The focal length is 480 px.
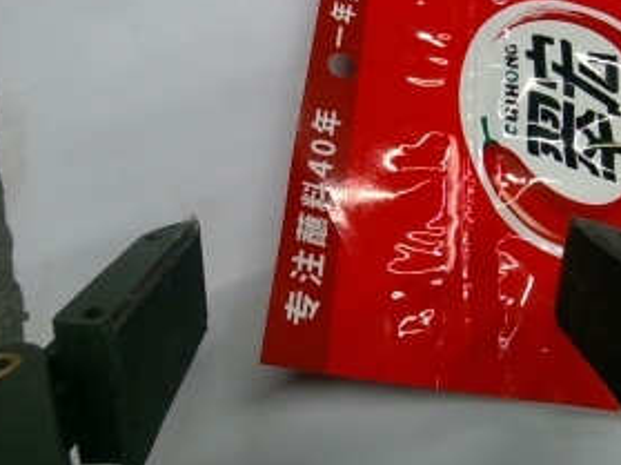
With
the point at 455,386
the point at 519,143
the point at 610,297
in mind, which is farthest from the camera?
the point at 519,143

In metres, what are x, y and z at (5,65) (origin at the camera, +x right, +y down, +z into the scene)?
(-0.096, -0.053, 0.154)

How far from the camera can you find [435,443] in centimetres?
10.6

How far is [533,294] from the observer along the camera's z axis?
4.50 inches

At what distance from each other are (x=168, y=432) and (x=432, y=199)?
0.272 ft

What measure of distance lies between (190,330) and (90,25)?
4.77 inches

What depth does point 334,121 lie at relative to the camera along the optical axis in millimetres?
124

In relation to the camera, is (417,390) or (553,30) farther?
(553,30)

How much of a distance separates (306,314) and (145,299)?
0.046m

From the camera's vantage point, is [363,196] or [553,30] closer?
[363,196]

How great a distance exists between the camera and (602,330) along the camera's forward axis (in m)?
0.080

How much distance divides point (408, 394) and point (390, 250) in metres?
0.034

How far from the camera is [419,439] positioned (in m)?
0.106

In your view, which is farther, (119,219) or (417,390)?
(119,219)

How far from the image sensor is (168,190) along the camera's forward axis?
134 millimetres

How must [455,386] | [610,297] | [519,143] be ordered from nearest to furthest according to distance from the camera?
1. [610,297]
2. [455,386]
3. [519,143]

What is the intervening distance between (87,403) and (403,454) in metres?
0.069

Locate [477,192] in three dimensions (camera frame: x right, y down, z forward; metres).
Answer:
(0.043, -0.010, 0.123)

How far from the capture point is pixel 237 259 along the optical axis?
0.125 m

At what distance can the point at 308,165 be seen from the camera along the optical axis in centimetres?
11.9

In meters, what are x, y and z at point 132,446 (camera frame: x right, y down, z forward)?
(-0.025, 0.030, 0.069)

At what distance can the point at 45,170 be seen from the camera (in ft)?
0.454

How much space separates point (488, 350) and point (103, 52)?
0.144 meters
